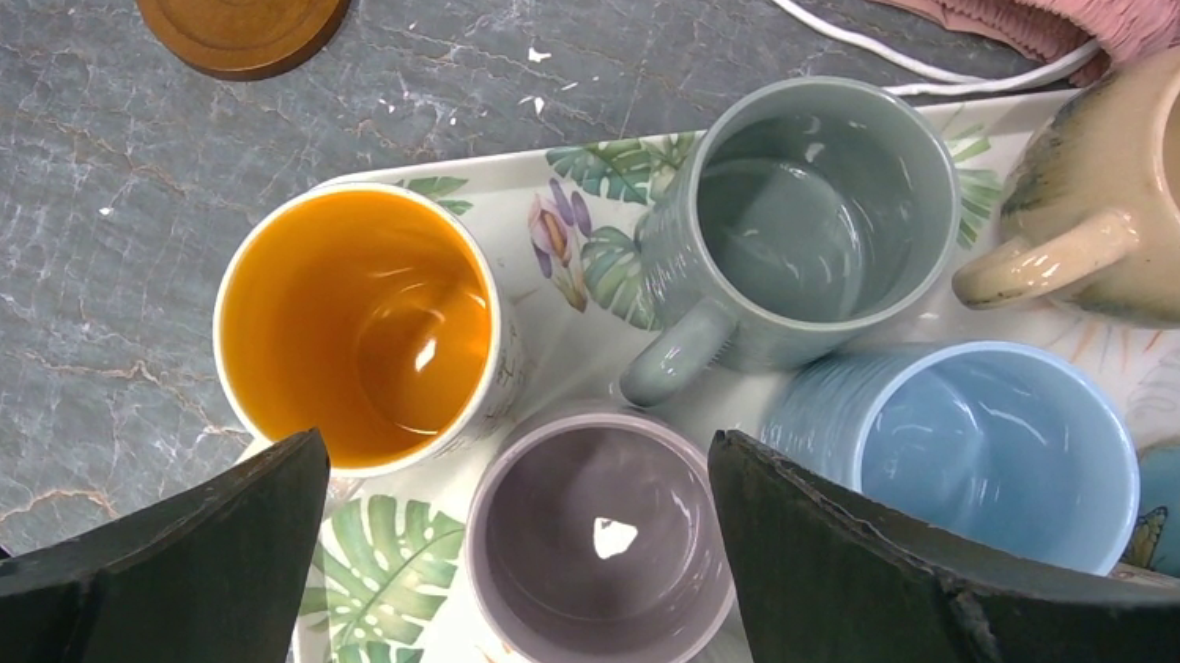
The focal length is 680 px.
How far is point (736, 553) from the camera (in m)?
0.132
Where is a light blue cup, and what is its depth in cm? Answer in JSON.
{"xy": [969, 432], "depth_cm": 29.0}
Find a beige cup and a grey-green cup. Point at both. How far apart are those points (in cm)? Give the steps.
Beige cup: at (1094, 251), depth ≈ 23.0 cm
Grey-green cup: at (797, 232), depth ≈ 30.9 cm
Gap across the image ≈ 7.3 cm
Depth gap = 30.9 − 23.0 = 7.9 cm
Straight-line distance = √(gap across the image² + depth gap²) = √(7.3² + 7.9²) = 10.8 cm
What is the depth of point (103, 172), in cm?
33.9
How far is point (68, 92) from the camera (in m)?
0.343
